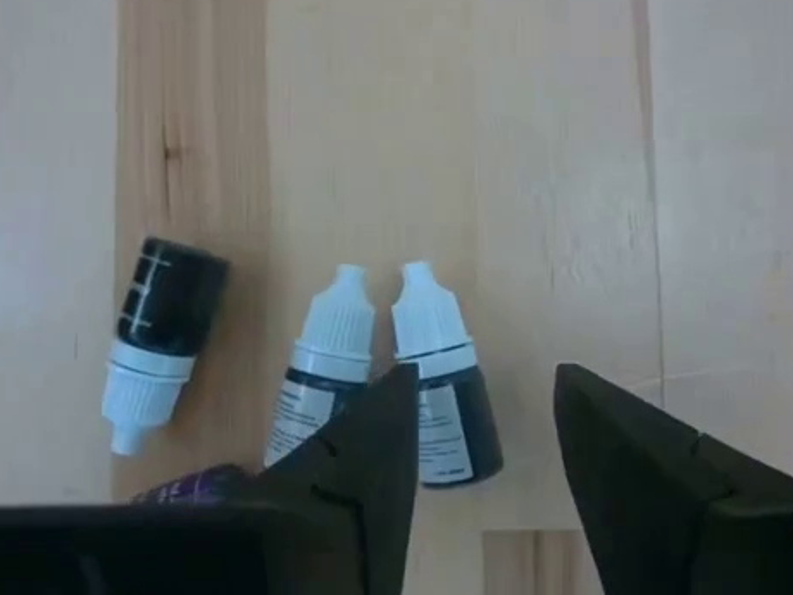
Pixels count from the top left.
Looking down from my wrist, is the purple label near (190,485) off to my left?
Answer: yes
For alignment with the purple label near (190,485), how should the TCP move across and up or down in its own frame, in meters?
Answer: The gripper should go 0.067 m left and 0.032 m down.
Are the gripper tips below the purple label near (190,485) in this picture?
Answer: No.
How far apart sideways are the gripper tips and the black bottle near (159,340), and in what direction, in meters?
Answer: From here, 0.070 m left.
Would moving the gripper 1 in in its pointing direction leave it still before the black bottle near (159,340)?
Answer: no
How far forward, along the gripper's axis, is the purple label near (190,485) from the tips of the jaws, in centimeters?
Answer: 0.8 cm.
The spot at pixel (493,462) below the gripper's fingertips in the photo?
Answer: Yes.
